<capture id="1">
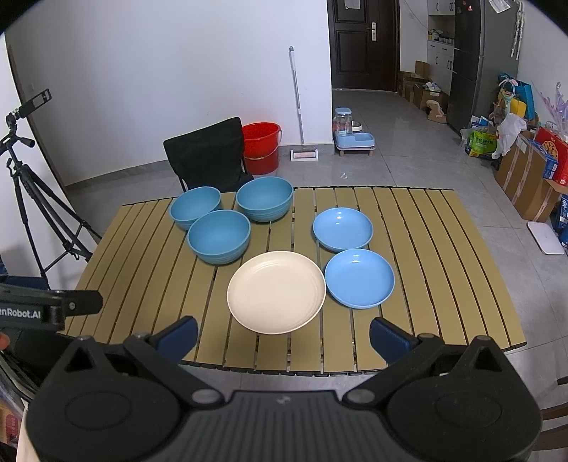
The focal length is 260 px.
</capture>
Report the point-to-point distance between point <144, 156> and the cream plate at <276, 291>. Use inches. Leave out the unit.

82.3

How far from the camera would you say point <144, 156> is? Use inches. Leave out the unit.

76.9

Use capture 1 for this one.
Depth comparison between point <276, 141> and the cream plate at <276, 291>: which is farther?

point <276, 141>

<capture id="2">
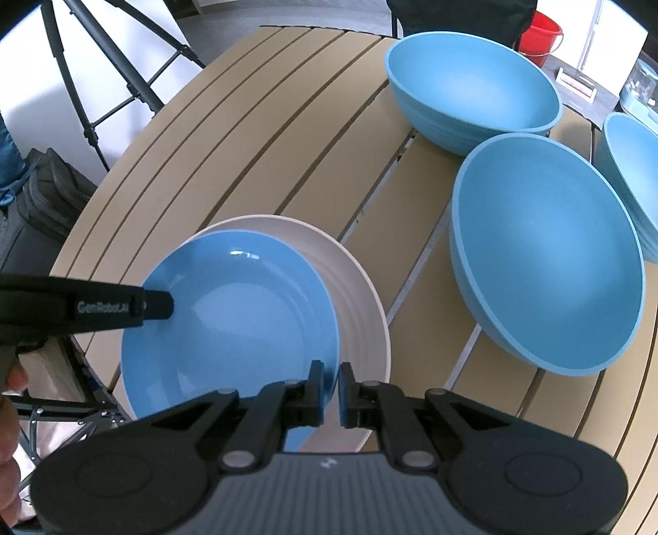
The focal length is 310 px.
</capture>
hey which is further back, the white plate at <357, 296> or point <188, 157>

point <188, 157>

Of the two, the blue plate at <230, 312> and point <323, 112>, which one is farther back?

point <323, 112>

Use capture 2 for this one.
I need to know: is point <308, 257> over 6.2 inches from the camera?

yes

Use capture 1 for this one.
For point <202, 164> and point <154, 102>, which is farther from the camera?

point <154, 102>

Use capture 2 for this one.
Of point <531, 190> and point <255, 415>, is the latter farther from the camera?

no

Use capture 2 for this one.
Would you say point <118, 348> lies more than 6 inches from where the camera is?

yes

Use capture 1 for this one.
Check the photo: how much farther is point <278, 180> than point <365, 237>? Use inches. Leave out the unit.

3.8

